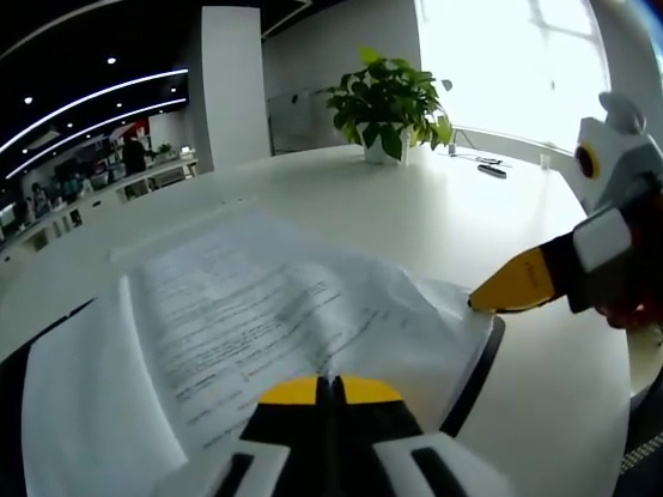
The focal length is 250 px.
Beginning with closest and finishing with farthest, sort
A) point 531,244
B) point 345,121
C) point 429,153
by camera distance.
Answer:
point 531,244 → point 345,121 → point 429,153

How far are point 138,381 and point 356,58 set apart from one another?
3062 mm

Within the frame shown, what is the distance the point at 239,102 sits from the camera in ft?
7.616

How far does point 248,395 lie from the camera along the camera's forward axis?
0.348 feet

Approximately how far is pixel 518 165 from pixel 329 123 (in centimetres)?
227.0

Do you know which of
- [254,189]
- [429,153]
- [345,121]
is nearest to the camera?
[254,189]

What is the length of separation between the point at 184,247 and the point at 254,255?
4.00 inches

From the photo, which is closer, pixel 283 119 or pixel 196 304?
pixel 196 304

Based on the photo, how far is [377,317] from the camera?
15.2 cm

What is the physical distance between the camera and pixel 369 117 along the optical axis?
0.619m

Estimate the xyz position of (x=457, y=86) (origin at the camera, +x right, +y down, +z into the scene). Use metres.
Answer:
(1.102, -1.432, 1.669)

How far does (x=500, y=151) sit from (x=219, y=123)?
2687 millimetres

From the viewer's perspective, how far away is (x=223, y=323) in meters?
0.153

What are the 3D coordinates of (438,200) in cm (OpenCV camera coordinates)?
(18.0, -8.2, 39.4)

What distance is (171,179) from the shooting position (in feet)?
10.572

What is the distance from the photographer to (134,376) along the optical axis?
0.107 m

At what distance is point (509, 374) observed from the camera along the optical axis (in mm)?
111

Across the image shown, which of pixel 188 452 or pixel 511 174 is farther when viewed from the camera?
pixel 511 174

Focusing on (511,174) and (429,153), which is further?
(429,153)

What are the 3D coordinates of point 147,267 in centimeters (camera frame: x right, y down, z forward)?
(-20.1, 1.8, 22.3)

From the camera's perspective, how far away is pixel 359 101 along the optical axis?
61.6 cm

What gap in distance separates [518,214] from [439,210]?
15.7 cm

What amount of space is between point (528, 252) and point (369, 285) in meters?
0.113
